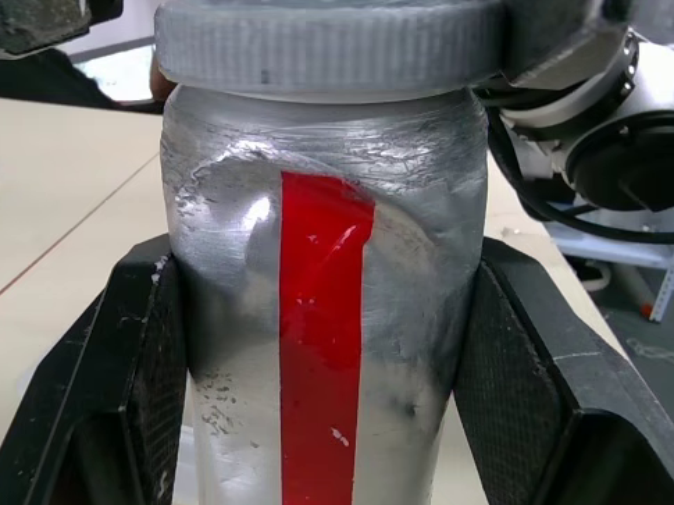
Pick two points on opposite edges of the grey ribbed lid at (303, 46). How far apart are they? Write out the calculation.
True size ≈ 4.4 cm
Endpoints: (156, 46), (500, 46)
Size in the image = 500 - 156 = 344 px
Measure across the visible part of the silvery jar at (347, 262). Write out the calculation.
True size ≈ 4.2 cm
Endpoints: (179, 262), (477, 262)
Size in the image = 477 - 179 = 298 px
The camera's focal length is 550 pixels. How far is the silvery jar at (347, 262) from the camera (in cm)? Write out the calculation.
Depth = focal length * true size / size in the image = 550 * 4.2 / 298 = 7.8 cm
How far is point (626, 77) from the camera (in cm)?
22.5
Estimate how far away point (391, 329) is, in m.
0.073
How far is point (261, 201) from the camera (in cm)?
7.0
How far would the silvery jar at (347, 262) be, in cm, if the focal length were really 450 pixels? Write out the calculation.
Depth = focal length * true size / size in the image = 450 * 4.2 / 298 = 6.3 cm
